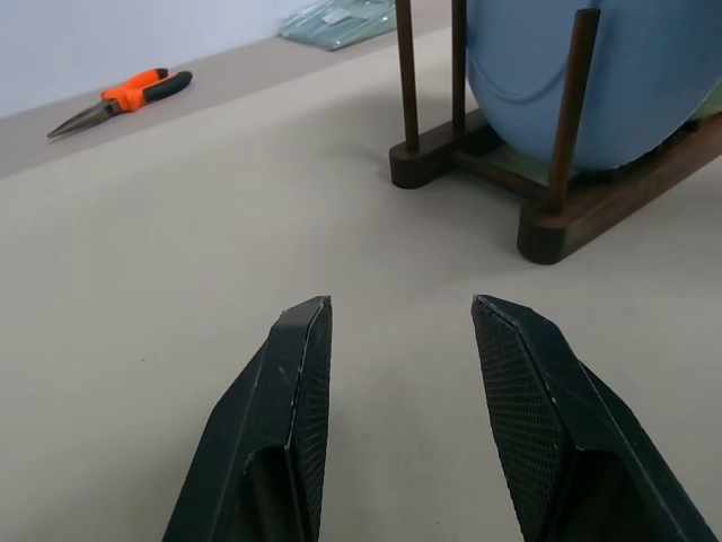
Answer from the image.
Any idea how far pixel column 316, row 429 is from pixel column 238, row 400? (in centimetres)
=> Just about 1.6 cm.
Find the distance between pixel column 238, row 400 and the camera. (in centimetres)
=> 6.7 cm or so.
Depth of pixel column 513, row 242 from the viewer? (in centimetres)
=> Estimated at 21.6 cm.
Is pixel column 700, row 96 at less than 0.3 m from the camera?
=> yes
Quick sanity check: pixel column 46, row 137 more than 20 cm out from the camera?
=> yes
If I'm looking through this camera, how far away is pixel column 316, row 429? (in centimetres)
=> Roughly 7.6 cm.
